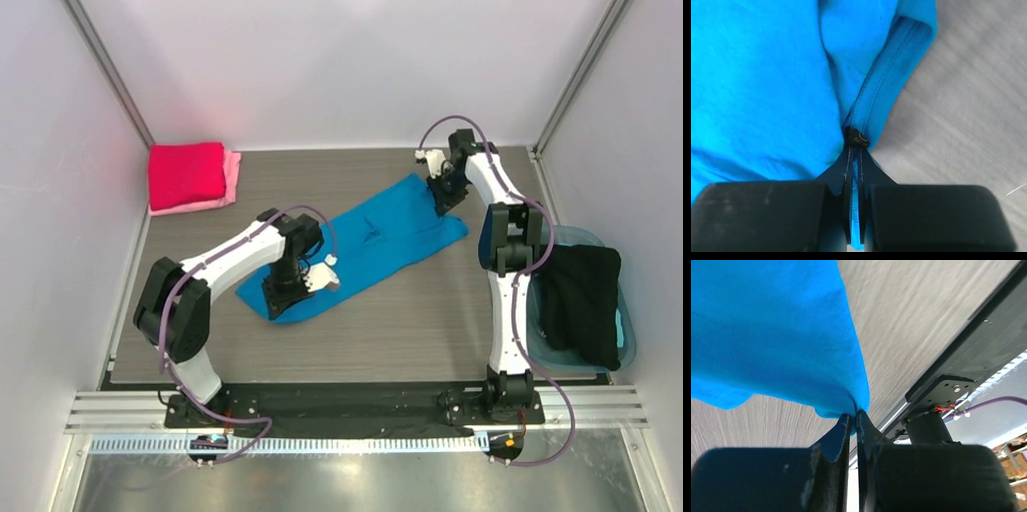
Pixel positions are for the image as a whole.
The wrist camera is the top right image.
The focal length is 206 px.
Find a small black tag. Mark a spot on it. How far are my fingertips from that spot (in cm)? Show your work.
Where the fingertips would meet: pixel (855, 150), depth ~ 14.9 cm
Small black tag: pixel (856, 137), depth ~ 14.2 cm
Forward = object depth - fingertip depth = 14.2 - 14.9 = -0.7 cm
Right of the fingertips ~ 0.1 cm
Down from the fingertips ~ -1.0 cm
Distance = sqrt(forward**2 + right**2 + down**2) = sqrt((-0.7)**2 + 0.1**2 + (-1.0)**2) = 1.2 cm
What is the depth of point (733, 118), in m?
0.14
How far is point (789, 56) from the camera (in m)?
0.12
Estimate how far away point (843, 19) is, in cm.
11.1
